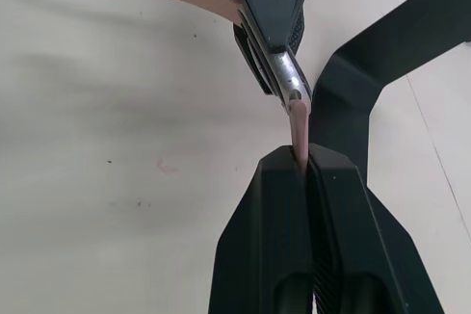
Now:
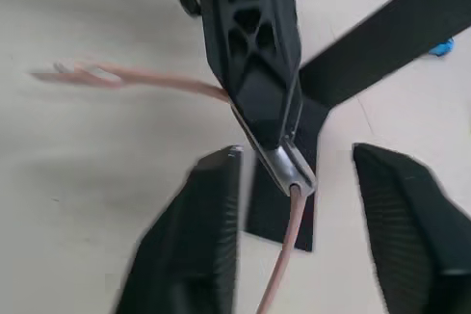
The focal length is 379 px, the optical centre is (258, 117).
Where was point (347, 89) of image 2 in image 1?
[402, 65]
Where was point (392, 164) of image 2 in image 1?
on the gripper
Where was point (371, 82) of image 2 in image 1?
[431, 58]
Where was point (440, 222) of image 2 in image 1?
on the gripper
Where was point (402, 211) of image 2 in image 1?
on the gripper
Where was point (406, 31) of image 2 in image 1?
out of view
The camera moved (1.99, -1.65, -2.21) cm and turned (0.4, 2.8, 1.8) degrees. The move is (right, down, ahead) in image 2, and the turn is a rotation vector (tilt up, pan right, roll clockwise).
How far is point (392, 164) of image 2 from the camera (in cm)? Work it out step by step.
Match in image 1: it moves with the camera, so can't triangulate
Estimated depth ≈ 8.0 cm
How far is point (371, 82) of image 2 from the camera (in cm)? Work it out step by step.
Match in image 1: (431, 58)
Lens distortion: small
Without the rotation = (431, 58) rotated by (-0.4, -2.8, -1.8) degrees = (407, 57)
Parallax in x = 407 - 371 = 36 px
Pixels from centre = 407 - 258 = 149 px
Depth = (focal length × move right - pixels from centre × move ahead) / parallax = (379 × 1.99 - 149 × (-2.21)) / 36 = (754.21 - (-329.29)) / 36 = 1083.5 / 36 = 30.1 cm
